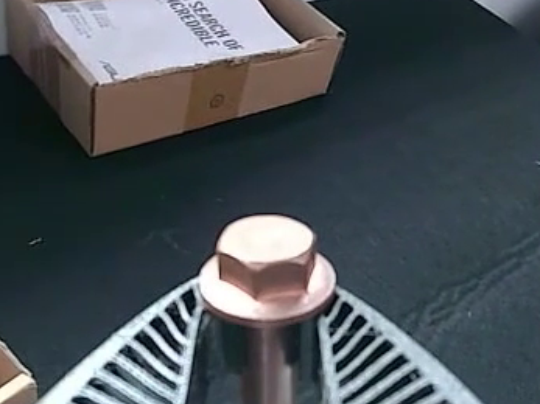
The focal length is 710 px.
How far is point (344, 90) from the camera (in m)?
0.554
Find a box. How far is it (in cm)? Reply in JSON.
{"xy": [154, 106], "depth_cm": 41.8}
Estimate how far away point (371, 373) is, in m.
0.102
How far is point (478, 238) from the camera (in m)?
0.473
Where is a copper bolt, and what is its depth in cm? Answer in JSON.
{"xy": [265, 282], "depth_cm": 11.6}
